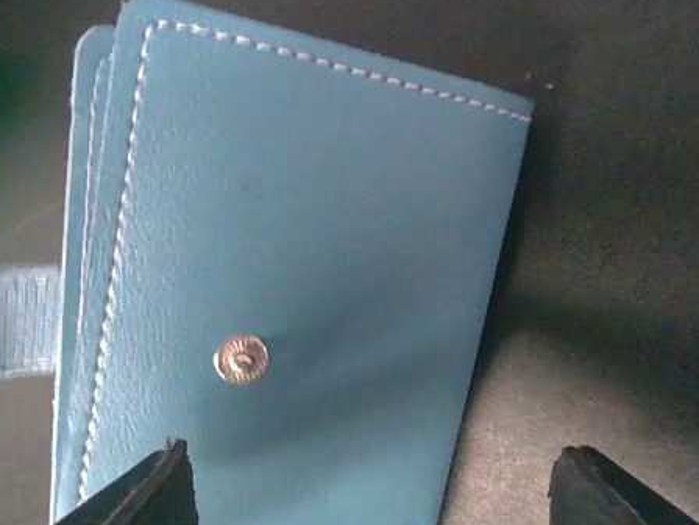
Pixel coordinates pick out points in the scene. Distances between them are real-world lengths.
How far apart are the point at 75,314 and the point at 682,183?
0.102 m

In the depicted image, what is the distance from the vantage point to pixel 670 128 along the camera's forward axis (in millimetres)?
105

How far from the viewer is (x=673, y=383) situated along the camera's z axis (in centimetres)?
10.8

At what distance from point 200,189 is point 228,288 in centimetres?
1.6

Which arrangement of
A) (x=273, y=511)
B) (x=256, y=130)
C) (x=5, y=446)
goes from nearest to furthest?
(x=256, y=130) → (x=273, y=511) → (x=5, y=446)

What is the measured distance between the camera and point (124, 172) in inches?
3.48

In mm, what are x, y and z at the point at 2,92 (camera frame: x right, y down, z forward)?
(-118, -58, 208)

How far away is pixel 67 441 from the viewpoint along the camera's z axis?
98 millimetres

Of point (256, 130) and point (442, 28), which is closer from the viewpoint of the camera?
point (256, 130)

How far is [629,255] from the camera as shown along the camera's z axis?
0.110 m

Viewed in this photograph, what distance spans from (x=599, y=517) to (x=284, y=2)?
0.411 ft

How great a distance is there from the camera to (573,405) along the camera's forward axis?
11.7cm

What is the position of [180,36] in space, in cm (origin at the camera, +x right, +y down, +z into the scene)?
(-2.4, -3.1, 8.5)

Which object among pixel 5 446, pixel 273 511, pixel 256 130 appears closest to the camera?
pixel 256 130

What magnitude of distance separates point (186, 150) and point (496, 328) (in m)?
0.070

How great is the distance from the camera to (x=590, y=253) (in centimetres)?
11.4

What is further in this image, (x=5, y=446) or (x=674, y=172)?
(x=5, y=446)

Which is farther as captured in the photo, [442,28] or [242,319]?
[442,28]

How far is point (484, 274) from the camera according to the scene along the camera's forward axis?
115mm

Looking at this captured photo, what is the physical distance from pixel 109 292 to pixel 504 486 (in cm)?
8.7

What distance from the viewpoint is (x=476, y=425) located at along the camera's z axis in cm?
12.8

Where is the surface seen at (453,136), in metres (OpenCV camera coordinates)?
(0.018, -0.021, 0.103)

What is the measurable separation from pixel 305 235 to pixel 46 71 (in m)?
0.143
